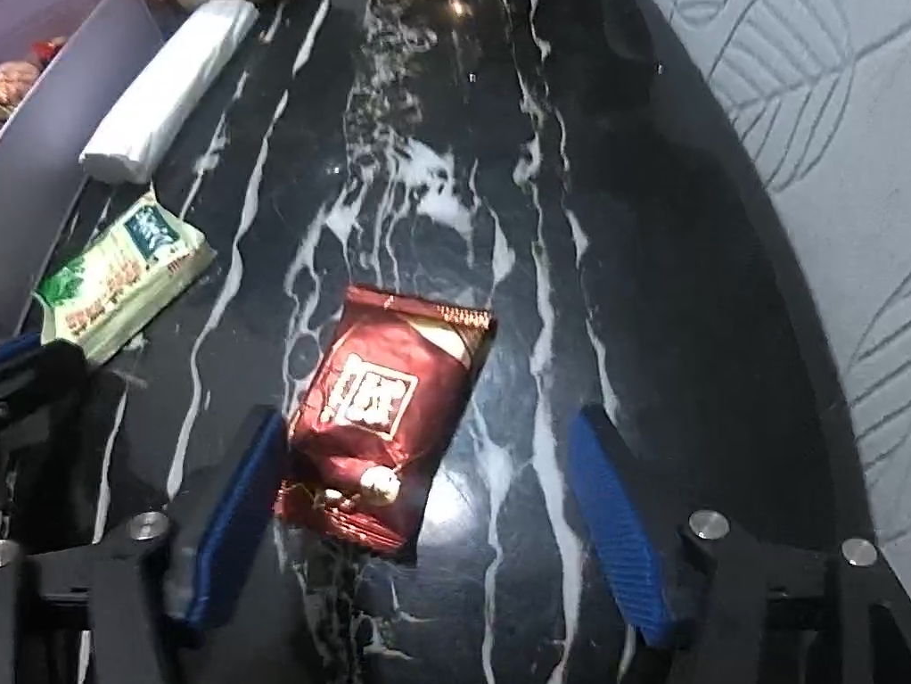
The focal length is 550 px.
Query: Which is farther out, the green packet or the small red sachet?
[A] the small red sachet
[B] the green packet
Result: [B] the green packet
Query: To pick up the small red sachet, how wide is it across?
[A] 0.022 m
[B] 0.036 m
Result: [B] 0.036 m
